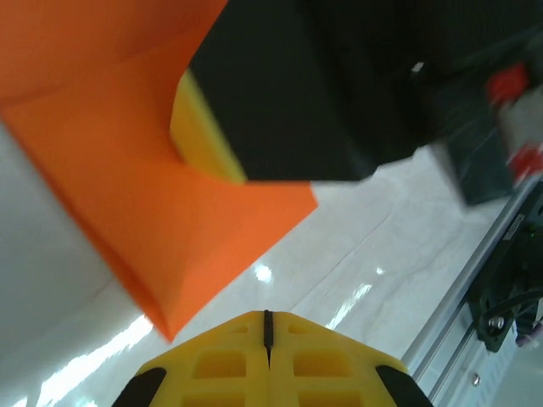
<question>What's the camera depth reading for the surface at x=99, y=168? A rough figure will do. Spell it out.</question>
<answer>one hundred eleven millimetres</answer>
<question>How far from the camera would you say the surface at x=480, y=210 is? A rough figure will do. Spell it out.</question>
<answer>two hundred eighty-four millimetres</answer>
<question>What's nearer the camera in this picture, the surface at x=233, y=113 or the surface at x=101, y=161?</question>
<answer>the surface at x=233, y=113</answer>
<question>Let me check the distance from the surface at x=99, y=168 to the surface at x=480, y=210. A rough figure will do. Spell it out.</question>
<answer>two hundred ninety-six millimetres</answer>
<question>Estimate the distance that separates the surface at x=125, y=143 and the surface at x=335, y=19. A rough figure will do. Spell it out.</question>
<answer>seventy-nine millimetres</answer>
